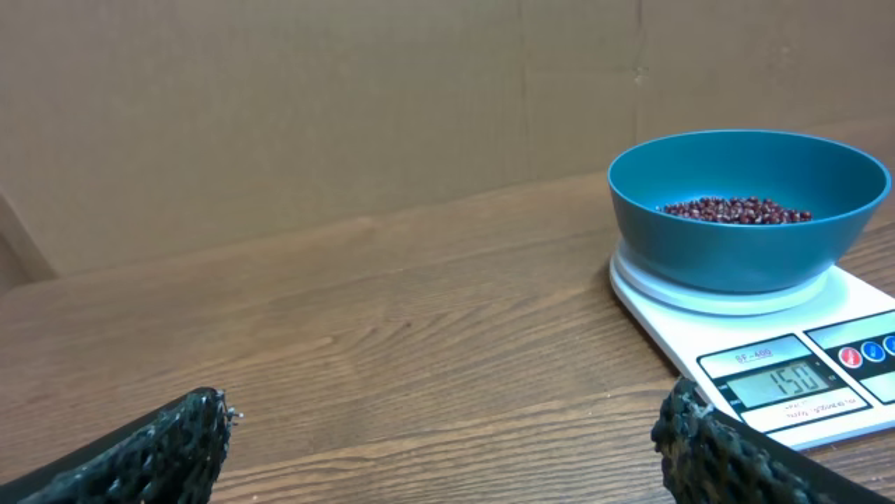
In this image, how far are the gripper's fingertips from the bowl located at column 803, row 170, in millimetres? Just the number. 382
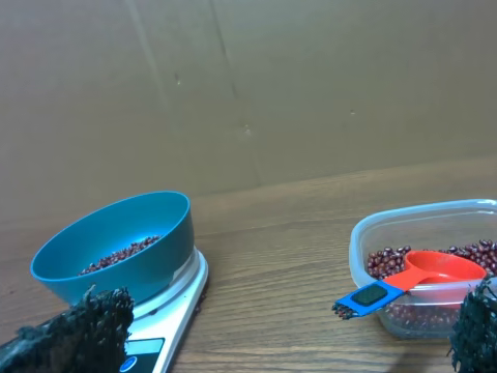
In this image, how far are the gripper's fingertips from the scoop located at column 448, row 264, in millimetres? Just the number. 253
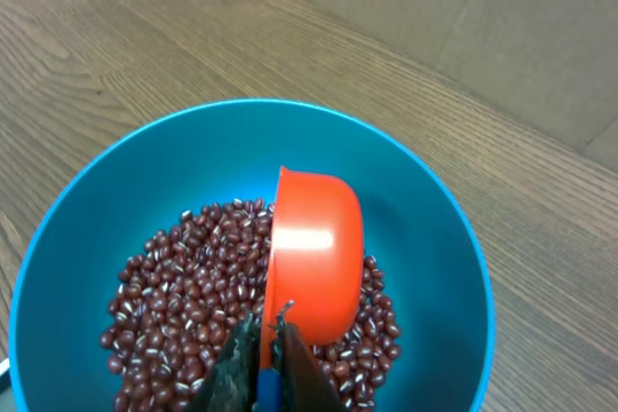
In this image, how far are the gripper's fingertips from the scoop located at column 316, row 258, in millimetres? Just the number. 28
